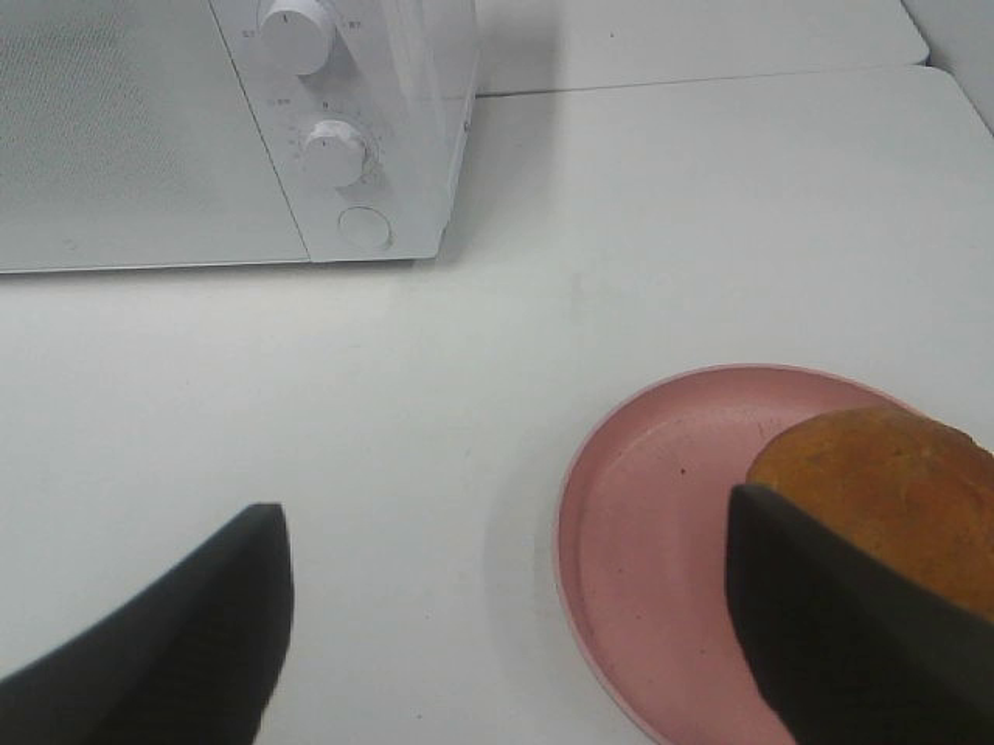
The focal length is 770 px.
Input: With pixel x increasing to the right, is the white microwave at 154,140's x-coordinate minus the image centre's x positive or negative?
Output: negative
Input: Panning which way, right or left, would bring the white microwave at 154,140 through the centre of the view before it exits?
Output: left
